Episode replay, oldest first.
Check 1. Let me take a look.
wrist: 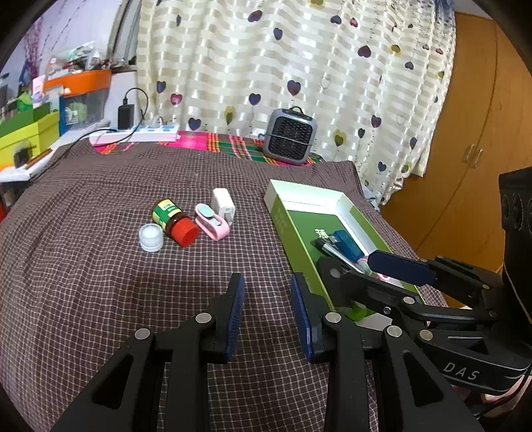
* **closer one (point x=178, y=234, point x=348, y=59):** point x=178, y=234
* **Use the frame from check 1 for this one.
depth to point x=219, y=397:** 10.6 centimetres
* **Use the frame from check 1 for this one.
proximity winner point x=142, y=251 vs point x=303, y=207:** point x=142, y=251
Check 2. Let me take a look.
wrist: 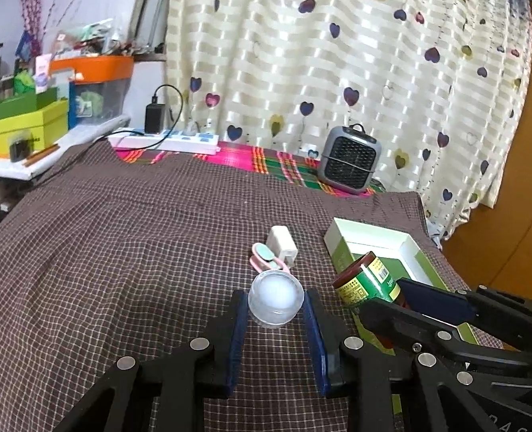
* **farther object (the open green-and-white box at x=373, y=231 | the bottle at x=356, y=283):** the open green-and-white box
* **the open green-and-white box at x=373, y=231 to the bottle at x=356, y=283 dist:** 23.4 centimetres
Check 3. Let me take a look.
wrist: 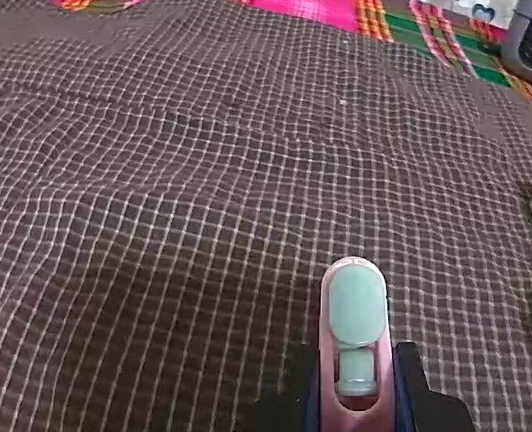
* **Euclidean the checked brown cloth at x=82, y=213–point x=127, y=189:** 2.3 centimetres
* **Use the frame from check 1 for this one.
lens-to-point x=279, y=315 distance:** 17.7 centimetres
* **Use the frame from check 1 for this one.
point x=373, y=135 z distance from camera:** 84.6 centimetres
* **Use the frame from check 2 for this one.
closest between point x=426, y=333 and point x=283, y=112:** point x=426, y=333
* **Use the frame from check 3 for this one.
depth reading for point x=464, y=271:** 19.4 centimetres
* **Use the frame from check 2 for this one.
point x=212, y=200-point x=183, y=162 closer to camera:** point x=212, y=200
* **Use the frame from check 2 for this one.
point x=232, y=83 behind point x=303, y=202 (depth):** 23.0 centimetres
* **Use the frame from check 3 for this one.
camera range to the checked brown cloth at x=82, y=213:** 18.6 centimetres
